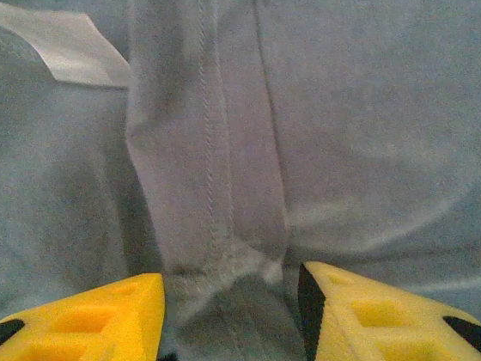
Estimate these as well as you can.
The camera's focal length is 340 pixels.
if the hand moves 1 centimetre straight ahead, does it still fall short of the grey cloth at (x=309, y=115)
Yep.
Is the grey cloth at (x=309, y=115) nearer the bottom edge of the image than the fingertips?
Nope.
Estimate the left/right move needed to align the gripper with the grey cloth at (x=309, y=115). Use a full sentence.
The lateral shift required before the jaws line up with the grey cloth at (x=309, y=115) is 23 millimetres right.
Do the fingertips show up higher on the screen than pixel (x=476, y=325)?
Yep.
